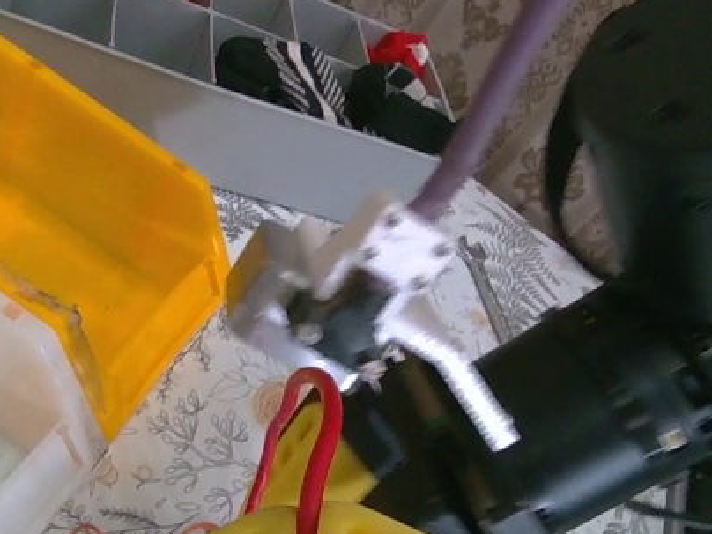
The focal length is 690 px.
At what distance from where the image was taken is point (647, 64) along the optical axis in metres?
0.15

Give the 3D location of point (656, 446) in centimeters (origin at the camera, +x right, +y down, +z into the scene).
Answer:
(8.0, 4.8, 18.9)

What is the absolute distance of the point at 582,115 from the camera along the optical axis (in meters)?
0.15

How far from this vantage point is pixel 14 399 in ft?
0.87

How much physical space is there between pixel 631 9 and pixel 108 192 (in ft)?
0.89

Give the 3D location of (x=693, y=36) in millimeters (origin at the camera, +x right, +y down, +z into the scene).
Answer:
(70, -48, 152)

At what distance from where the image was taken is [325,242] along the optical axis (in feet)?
0.58

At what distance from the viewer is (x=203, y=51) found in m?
0.42

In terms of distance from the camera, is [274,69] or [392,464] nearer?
[392,464]

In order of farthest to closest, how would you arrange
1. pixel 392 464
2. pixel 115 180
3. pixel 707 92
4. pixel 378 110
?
pixel 378 110 > pixel 115 180 > pixel 392 464 > pixel 707 92

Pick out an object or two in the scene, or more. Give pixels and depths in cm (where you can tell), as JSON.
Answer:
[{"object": "yellow bin", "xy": [148, 244], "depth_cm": 36.4}, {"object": "red cable", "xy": [332, 422]}]

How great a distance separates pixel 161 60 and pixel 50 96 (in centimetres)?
11.9

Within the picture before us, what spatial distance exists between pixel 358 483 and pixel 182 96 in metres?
0.27

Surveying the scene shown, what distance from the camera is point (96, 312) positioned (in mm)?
347

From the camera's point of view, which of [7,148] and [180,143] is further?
[180,143]

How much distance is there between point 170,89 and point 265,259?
0.835 feet

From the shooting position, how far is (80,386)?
259mm

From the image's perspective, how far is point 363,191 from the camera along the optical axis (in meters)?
0.48
